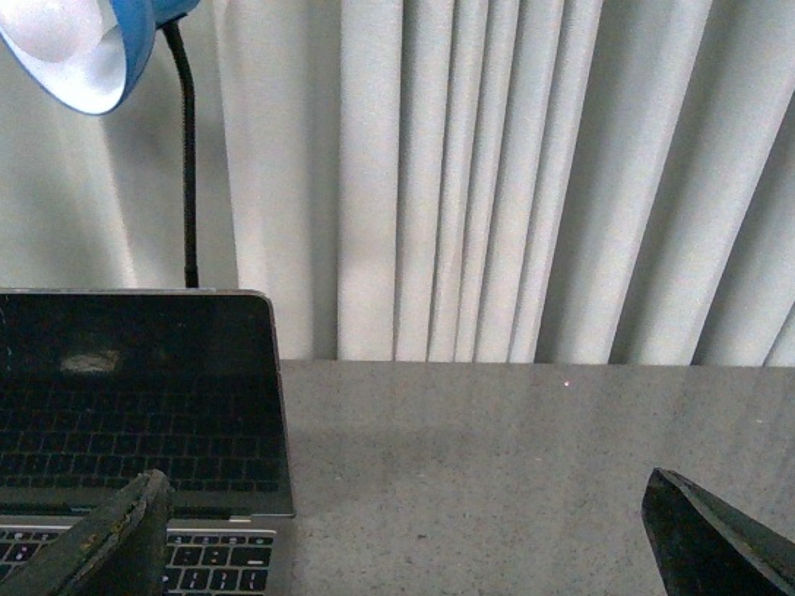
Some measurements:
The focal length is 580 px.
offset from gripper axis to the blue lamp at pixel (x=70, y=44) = left: 17.7 cm, up: 5.9 cm
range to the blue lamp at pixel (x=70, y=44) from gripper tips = 37.1 cm
